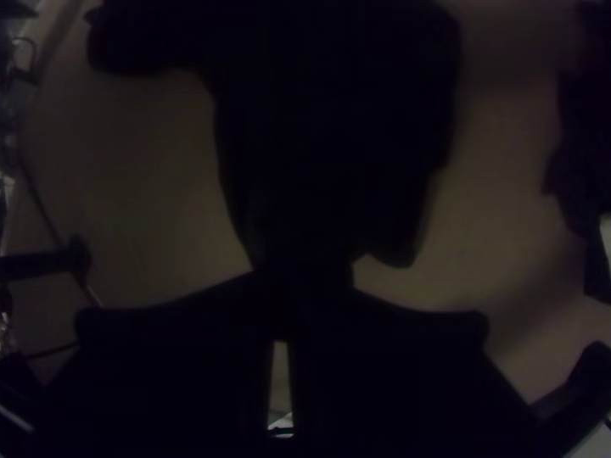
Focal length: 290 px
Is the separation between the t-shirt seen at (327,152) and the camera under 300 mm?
yes

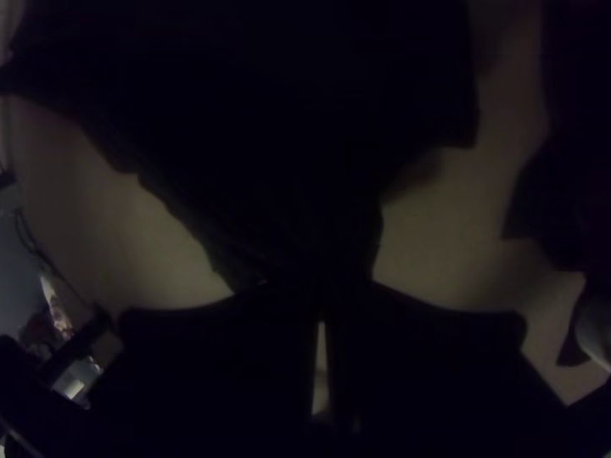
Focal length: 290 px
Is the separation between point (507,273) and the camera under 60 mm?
no

